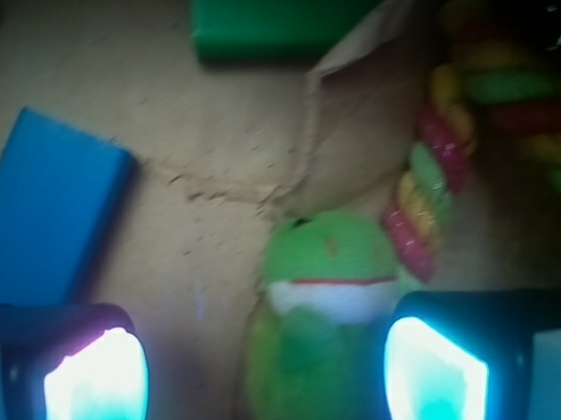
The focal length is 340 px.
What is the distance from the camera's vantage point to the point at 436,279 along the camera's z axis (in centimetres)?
11.1

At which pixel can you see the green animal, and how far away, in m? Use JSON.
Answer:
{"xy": [322, 309], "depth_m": 0.075}

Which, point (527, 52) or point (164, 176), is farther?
point (164, 176)

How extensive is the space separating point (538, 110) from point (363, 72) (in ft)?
0.138

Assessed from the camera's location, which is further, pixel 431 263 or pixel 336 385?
pixel 431 263

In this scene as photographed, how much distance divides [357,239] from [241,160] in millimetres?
44

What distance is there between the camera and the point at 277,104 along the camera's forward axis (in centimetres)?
10.5

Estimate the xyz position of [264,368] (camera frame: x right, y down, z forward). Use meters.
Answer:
(-0.004, 0.037, 0.080)

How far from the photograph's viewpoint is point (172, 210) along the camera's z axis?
4.00 inches

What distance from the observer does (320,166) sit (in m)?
0.094

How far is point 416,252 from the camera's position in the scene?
9.8cm

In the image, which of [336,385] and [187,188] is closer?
[336,385]

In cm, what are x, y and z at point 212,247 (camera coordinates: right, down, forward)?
(-2.1, 1.2, 10.5)

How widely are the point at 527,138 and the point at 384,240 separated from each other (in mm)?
40

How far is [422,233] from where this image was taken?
98mm

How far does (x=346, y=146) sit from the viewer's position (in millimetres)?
96

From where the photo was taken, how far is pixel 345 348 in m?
0.075

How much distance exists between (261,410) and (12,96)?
4.40 inches

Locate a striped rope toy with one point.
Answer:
(433,182)
